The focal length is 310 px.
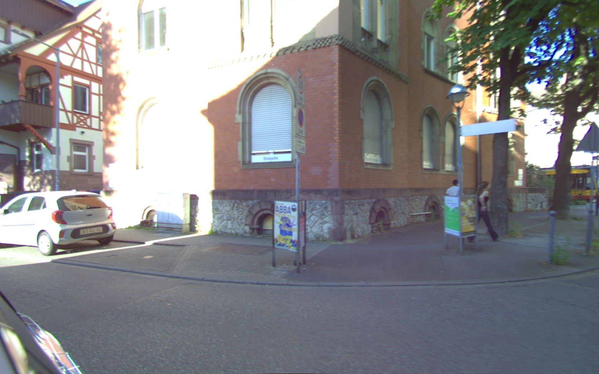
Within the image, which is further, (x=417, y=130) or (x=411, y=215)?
(x=417, y=130)

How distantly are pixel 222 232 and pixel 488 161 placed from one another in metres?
13.6

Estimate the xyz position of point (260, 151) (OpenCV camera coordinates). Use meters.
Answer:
(-1.03, -1.00, 9.39)

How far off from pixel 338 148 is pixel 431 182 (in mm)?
6547

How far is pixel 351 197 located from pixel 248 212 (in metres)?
3.01

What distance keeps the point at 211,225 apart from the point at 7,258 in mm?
4815

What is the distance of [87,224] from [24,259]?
141cm

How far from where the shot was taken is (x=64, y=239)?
7.31 metres

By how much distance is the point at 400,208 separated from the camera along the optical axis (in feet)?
34.7

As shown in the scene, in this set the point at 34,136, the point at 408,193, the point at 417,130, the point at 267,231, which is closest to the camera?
the point at 267,231

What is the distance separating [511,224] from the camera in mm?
9157

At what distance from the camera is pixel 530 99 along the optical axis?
10.1 meters

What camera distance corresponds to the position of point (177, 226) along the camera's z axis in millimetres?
9814

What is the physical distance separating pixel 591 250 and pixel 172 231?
36.3 feet

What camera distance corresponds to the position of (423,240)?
27.9 ft

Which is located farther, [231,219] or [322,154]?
[231,219]

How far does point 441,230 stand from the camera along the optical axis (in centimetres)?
1035

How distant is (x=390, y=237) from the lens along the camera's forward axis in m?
9.04

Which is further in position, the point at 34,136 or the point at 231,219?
the point at 34,136

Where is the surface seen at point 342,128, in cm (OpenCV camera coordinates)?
(126, -148, 822)

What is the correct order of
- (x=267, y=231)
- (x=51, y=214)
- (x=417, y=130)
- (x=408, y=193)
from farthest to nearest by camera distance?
1. (x=417, y=130)
2. (x=408, y=193)
3. (x=267, y=231)
4. (x=51, y=214)

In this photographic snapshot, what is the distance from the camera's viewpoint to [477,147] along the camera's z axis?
50.7 feet

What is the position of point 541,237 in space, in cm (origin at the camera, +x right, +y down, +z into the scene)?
(723, 146, 914)
